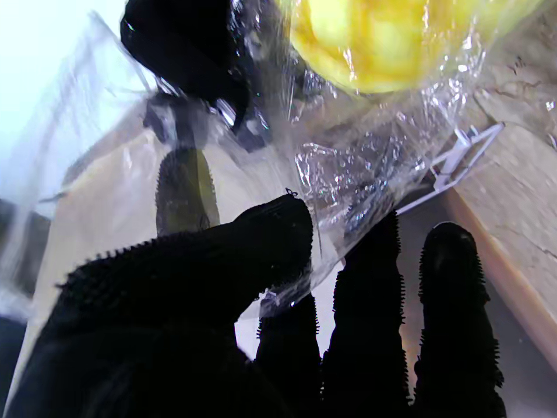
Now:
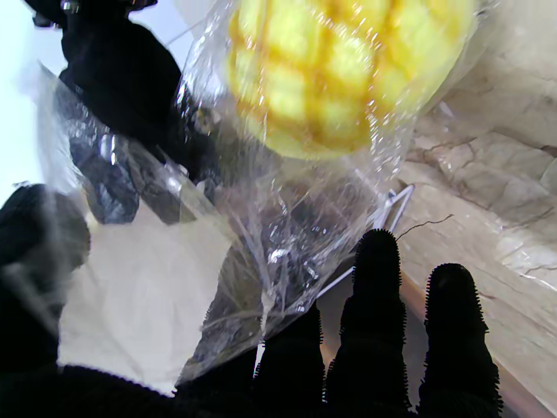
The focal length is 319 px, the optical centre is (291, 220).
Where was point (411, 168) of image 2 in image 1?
[504, 103]
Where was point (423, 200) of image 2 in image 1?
[512, 143]
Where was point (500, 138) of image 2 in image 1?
out of view
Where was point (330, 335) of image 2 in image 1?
hidden
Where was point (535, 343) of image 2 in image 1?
out of view
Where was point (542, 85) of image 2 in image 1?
out of view
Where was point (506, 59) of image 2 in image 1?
out of view
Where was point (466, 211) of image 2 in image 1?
out of view
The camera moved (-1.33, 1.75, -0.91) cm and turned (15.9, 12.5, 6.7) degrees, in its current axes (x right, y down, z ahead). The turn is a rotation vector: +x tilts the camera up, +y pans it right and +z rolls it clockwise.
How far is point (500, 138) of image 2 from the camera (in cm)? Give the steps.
Match in image 1: out of view, so can't triangulate
Depth ≈ 17.7 cm
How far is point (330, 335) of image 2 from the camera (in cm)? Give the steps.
Match in image 1: hidden, so can't triangulate
Depth ≈ 50.2 cm
